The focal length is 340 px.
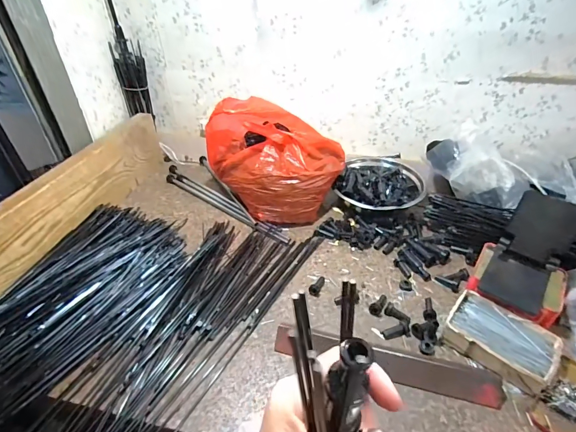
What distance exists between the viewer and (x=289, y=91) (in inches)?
31.48

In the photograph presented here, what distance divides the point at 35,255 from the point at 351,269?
1.772 feet

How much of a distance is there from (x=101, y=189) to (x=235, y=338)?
1.437ft

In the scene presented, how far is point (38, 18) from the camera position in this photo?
1.921 ft

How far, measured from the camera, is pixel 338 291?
1.860 ft

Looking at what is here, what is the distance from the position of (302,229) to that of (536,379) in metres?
0.430

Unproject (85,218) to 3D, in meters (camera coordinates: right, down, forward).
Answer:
(-0.393, 0.005, 0.662)

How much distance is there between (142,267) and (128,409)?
0.213 meters

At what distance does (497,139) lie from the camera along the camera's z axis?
767 mm

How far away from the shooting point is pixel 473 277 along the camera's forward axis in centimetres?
52.9

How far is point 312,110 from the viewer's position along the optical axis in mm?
813

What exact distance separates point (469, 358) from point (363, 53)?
600 mm

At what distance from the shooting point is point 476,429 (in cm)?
40.2

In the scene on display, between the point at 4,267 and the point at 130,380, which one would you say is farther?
the point at 4,267

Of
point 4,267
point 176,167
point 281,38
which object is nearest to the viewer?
point 4,267

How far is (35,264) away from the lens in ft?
1.851

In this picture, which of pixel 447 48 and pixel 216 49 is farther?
pixel 216 49

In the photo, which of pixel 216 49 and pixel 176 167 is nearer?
pixel 216 49

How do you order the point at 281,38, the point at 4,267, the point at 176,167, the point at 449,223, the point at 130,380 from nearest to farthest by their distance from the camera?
the point at 130,380 → the point at 4,267 → the point at 449,223 → the point at 281,38 → the point at 176,167

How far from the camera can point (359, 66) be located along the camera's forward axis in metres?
0.735

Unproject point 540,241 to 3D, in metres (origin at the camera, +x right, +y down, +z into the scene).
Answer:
(0.377, 0.038, 0.510)

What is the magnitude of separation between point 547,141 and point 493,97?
159mm

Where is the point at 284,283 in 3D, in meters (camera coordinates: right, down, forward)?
(-0.006, 0.115, 0.579)
